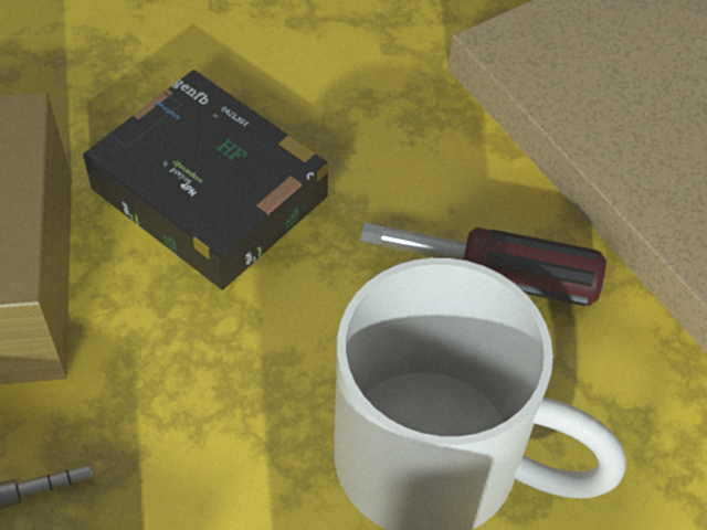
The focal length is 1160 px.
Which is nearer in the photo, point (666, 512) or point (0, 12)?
point (666, 512)

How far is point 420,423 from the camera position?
1.595 ft

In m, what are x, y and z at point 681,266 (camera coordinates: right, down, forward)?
(0.143, 0.001, 0.509)

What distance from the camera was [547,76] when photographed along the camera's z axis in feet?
1.872

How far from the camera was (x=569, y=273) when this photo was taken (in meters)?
0.506

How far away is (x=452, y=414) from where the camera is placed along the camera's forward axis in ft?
1.603

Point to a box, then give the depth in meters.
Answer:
(208, 177), 0.526 meters

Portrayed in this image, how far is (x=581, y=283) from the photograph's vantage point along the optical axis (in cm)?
50.6

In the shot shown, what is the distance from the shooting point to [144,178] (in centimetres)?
52.5

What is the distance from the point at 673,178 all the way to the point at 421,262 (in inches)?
6.52

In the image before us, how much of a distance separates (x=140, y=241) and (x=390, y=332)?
0.141 meters

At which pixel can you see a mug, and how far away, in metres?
(451, 381), 0.498 metres

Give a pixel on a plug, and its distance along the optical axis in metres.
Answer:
[42,484], 0.462 metres

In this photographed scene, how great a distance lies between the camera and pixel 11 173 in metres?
0.482

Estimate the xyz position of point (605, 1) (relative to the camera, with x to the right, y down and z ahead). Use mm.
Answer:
(131, -136, 602)

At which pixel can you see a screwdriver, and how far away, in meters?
(510,258), 0.509 meters

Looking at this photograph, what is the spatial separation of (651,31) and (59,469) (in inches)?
14.08

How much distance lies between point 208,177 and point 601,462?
219 mm

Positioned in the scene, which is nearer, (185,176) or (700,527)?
(700,527)

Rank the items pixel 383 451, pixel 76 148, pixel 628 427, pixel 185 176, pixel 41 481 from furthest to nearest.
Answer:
pixel 76 148, pixel 185 176, pixel 628 427, pixel 41 481, pixel 383 451

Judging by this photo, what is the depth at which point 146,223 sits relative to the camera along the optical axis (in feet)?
1.754
